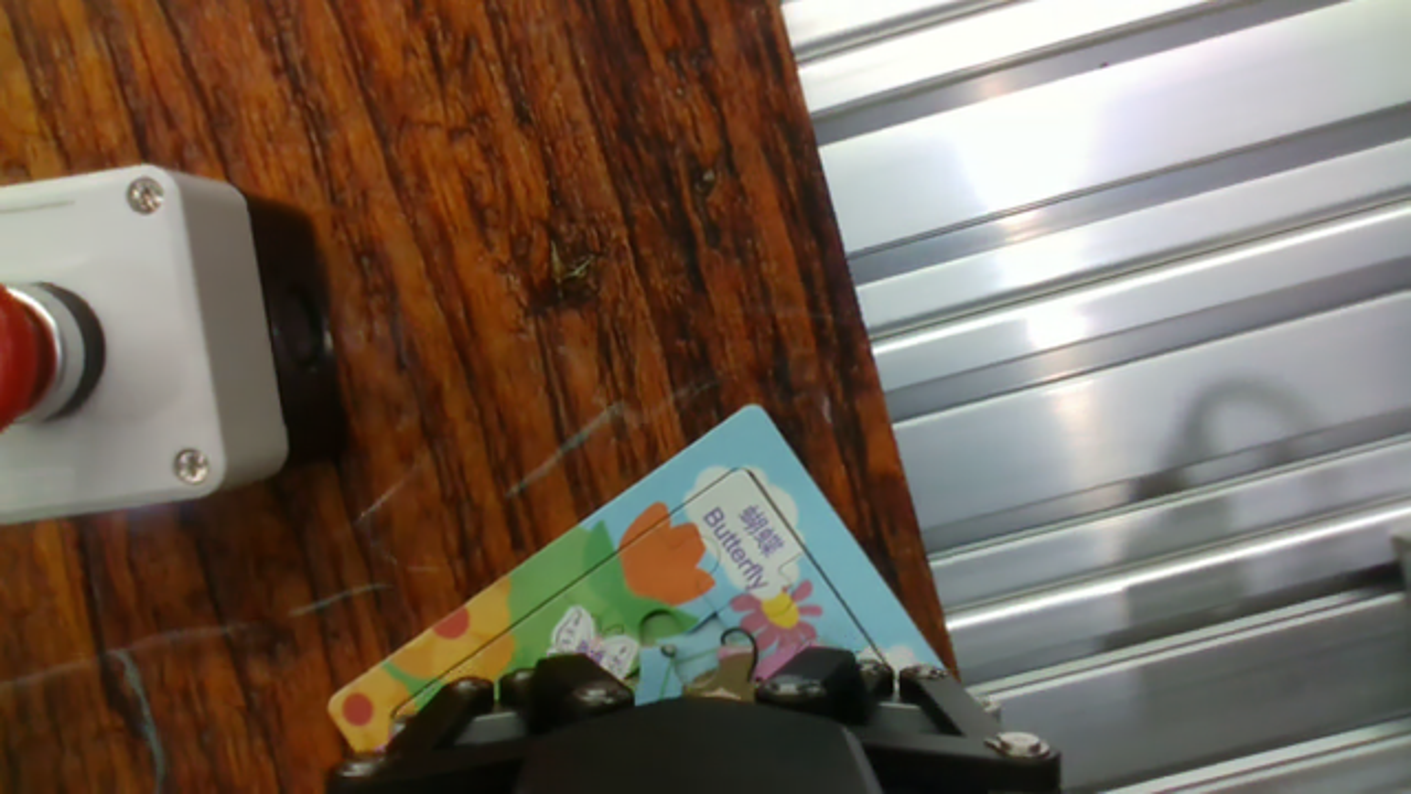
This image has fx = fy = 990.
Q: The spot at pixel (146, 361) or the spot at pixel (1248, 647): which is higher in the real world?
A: It's the spot at pixel (146, 361).
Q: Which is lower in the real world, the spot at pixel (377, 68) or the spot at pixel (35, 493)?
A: It's the spot at pixel (377, 68).
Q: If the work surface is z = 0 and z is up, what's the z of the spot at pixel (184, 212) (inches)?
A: Its height is 2.6 inches.
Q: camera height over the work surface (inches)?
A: It's 10.9 inches up.
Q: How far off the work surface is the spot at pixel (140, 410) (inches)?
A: Its height is 2.7 inches.
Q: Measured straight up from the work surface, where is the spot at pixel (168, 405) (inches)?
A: It's 2.7 inches up.
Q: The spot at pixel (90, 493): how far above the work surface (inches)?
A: Its height is 2.7 inches.
